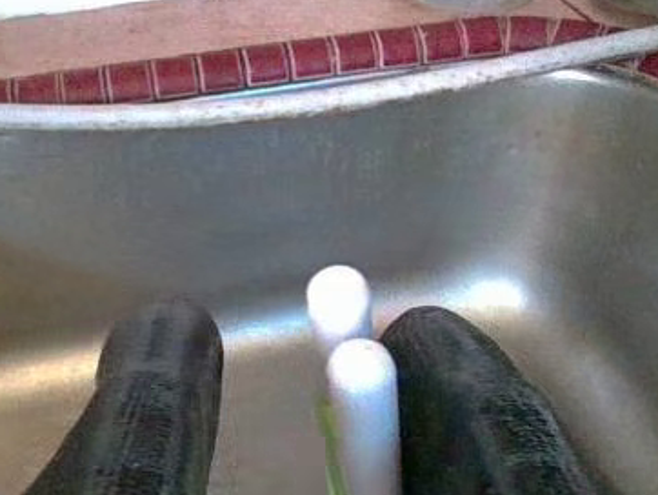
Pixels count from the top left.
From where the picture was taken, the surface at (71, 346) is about 352 mm away.
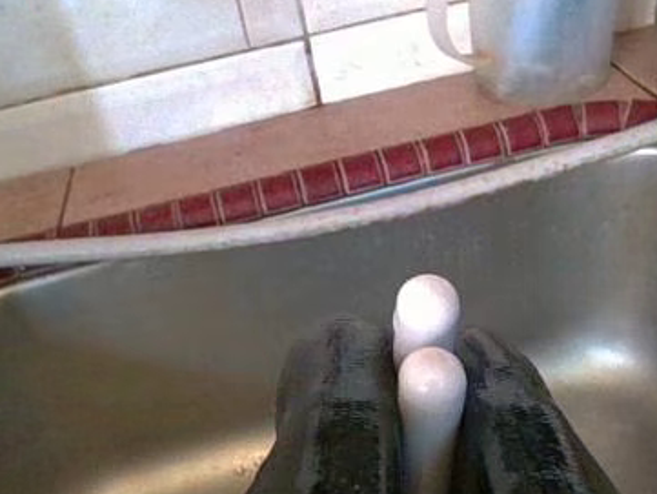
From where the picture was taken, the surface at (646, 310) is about 360 mm away.
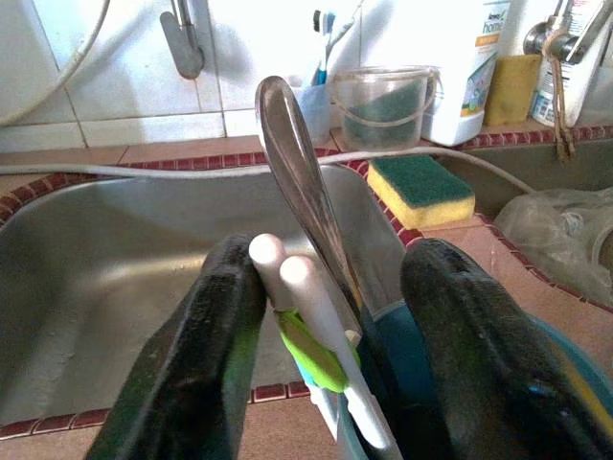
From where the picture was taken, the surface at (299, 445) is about 197 mm away.
